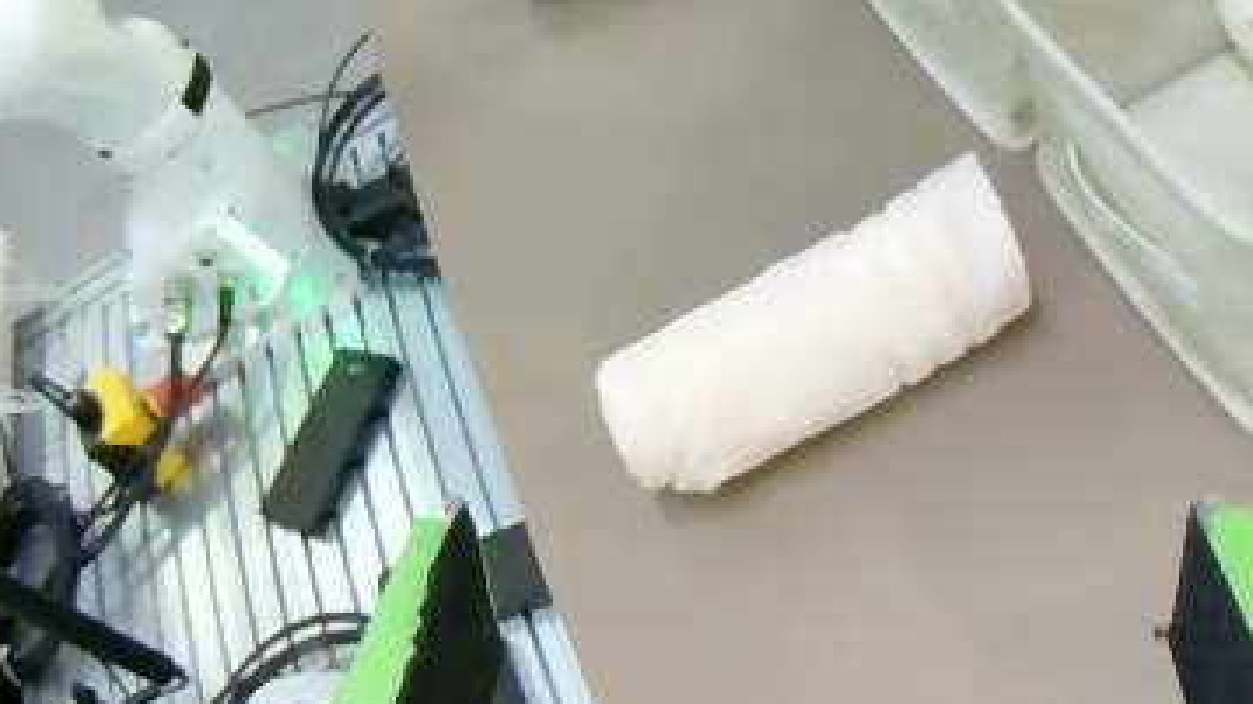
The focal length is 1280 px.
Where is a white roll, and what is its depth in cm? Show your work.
Location: (855, 320)
Endpoints: (619, 452), (1009, 230)
Apparent span = sqrt((1009 - 619)^2 + (452 - 230)^2) = 449 px
Physical span: about 21.0 cm
Distance from the camera = focal length * physical span / apparent span = 1280 * 21.0 / 449 = 59.9 cm
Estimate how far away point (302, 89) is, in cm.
245.4
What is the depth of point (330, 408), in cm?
91.2
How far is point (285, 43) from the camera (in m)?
2.57
